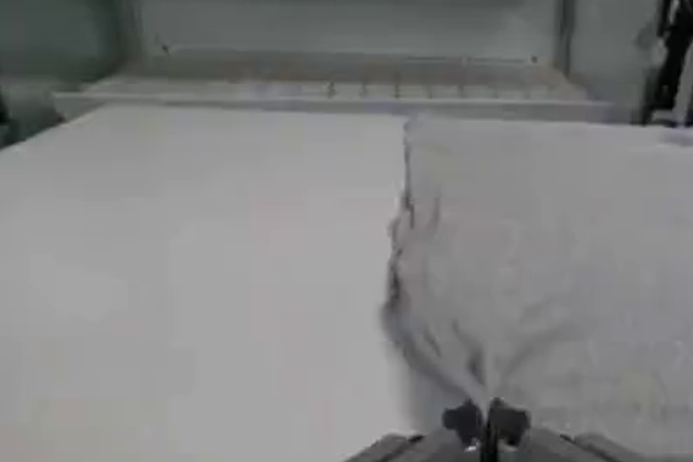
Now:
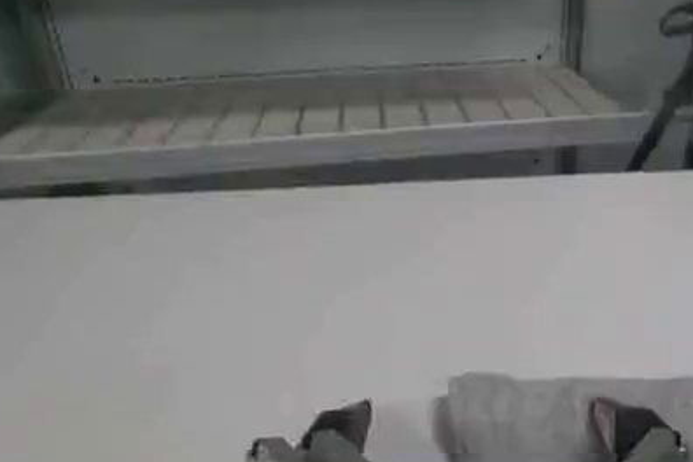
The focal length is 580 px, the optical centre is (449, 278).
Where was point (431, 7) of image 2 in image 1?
[446, 11]
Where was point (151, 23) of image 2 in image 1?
[215, 6]
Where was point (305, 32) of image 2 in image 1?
[340, 23]
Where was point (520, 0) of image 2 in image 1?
[521, 11]
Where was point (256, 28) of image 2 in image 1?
[300, 17]
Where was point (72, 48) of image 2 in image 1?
[150, 21]
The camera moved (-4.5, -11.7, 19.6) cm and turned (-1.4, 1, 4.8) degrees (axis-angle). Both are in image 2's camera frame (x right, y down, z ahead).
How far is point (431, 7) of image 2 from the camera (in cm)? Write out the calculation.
Same point in image 1: (446, 11)
Lens distortion: small
Without the rotation = (446, 11) rotated by (1.4, -1, -4.8) degrees = (413, -5)
Disparity in x = 413 − 431 = -18 px
Pixels from centre = 413 − 449 = -36 px
Depth = (focal length × move right − pixels from centre × move ahead) / disparity = (580 × (-4.5) − (-36) × 19.6) / (-18) = (-2610 − (-705.6)) / (-18) = -1904.4 / (-18) = 105.8 cm
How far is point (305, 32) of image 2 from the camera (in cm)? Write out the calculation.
Same point in image 1: (340, 23)
Lens distortion: small
Without the rotation = (340, 23) rotated by (1.4, -1, -4.8) degrees = (306, 16)
Disparity in y = 16 − 32 = -16 px
Pixels from centre = 16 − 278 = -262 px
Depth = (focal length × move down − pixels from centre × move ahead) / disparity = (580 × (-11.7) − (-262) × 19.6) / (-16) = (-6786 − (-5135.2)) / (-16) = -1650.8 / (-16) = 103.2 cm
